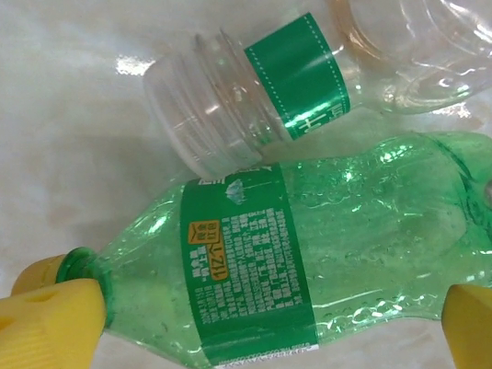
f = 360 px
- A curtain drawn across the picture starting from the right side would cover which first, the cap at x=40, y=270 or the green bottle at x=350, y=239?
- the green bottle
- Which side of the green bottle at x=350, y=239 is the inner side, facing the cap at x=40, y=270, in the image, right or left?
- left
